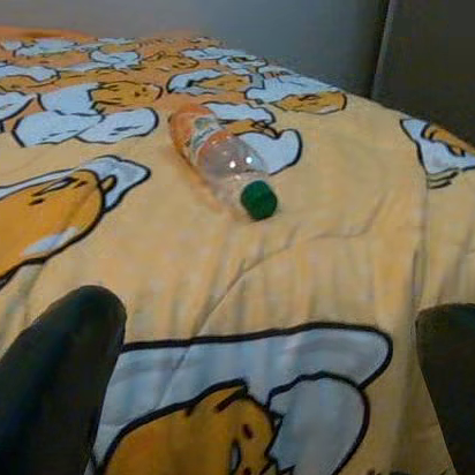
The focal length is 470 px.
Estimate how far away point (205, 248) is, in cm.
35.3
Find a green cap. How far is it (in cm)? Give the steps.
Pixel: (257, 201)
Edges: (246, 209), (272, 191)
Apparent span = √((272 − 246)² + (209 − 191)²) = 32 px
True span ≈ 2.7 cm
Depth = focal length × true span ÷ apparent span = 470 × 2.7 ÷ 32 = 39.7 cm
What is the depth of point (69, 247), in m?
0.329
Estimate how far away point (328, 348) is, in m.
0.330
